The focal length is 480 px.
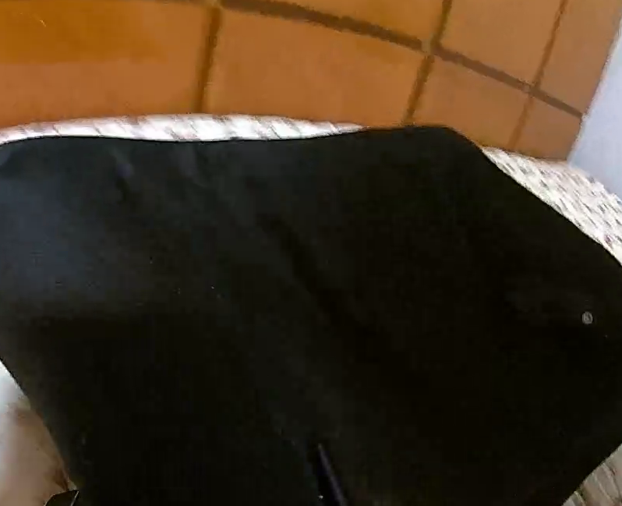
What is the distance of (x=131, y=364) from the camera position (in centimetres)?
11.4

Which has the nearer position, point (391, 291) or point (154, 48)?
point (391, 291)

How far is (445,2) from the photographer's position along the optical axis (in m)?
0.661

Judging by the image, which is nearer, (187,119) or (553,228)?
(553,228)

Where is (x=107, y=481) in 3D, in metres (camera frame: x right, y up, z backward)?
(-0.043, -0.049, -0.089)

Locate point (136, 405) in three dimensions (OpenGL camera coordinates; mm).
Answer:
(-42, -36, -106)

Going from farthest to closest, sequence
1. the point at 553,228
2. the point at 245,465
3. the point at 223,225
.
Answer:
the point at 553,228 > the point at 223,225 > the point at 245,465

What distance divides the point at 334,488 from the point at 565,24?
111.2 cm

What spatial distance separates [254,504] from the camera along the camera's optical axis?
9.6cm

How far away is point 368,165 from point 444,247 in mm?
53

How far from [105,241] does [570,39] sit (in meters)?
1.140

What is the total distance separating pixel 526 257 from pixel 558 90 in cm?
99.5

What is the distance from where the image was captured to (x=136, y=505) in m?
0.086

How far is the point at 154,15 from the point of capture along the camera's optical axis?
17.69 inches

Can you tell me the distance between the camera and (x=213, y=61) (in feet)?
1.715

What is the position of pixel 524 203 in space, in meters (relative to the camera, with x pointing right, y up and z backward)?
(0.115, 0.029, -0.239)

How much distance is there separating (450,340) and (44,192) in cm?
16.7

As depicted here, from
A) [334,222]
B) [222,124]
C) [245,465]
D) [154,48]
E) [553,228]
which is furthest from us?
[222,124]

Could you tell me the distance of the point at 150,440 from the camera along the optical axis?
10.0 cm

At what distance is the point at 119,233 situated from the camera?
148mm

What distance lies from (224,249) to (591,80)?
128.6cm

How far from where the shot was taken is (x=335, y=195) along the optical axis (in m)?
0.210

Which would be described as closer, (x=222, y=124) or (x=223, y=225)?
(x=223, y=225)
